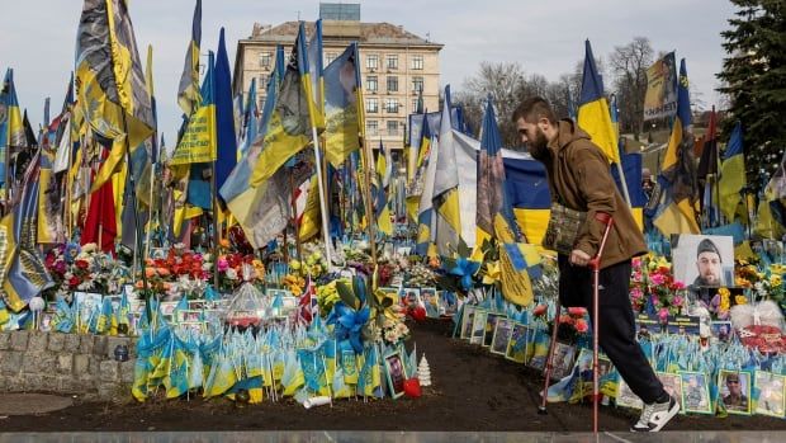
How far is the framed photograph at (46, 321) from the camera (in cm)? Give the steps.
Endpoints: (50, 307), (50, 331)
True size ≈ 21.5 cm
Apparent size = 331 - 307 = 24 px
Focal length ≈ 980 px
Distance = focal length × true size / apparent size = 980 × 21.5 / 24 = 877.9 cm
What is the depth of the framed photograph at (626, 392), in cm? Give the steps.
Endpoints: (621, 377), (621, 406)
True size ≈ 20.4 cm
Apparent size = 406 - 377 = 29 px
Distance = focal length × true size / apparent size = 980 × 20.4 / 29 = 689.4 cm
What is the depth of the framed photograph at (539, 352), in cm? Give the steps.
Endpoints: (543, 329), (535, 369)
True size ≈ 34.3 cm
Apparent size = √((543 - 535)² + (369 - 329)²) = 41 px
Distance = focal length × true size / apparent size = 980 × 34.3 / 41 = 819.9 cm
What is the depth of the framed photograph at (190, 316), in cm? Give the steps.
Endpoints: (174, 316), (201, 317)
True size ≈ 23.9 cm
Apparent size = √((201 - 174)² + (317 - 316)²) = 27 px
Distance = focal length × true size / apparent size = 980 × 23.9 / 27 = 867.5 cm
